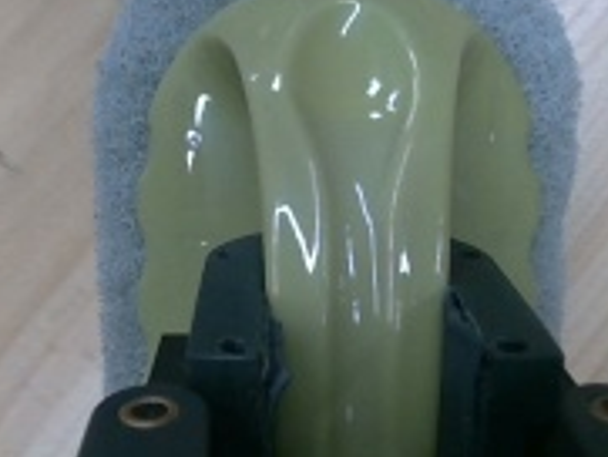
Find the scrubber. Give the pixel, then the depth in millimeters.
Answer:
[347,89], 88 millimeters

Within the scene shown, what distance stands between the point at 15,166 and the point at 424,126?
16.0cm

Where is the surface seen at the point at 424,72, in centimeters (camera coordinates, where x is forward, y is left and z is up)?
(8.8, -1.4, 1.8)

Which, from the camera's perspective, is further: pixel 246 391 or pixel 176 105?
pixel 176 105

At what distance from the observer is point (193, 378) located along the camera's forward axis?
7.4cm

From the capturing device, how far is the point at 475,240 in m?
0.101

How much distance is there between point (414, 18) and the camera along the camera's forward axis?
91mm

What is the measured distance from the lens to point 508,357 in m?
0.074

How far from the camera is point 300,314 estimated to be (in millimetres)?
84

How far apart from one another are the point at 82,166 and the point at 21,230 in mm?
26

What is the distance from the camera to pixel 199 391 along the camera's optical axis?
7.4 centimetres

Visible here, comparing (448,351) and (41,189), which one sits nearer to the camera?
(448,351)

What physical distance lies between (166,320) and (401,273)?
0.141ft

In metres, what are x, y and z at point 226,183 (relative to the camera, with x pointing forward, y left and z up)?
(0.100, 0.011, 0.006)

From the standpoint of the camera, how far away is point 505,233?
102 mm

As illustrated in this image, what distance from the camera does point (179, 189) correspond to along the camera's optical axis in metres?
0.104

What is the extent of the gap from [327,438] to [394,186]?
3.0 cm

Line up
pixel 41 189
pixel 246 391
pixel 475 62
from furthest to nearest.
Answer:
pixel 41 189
pixel 475 62
pixel 246 391
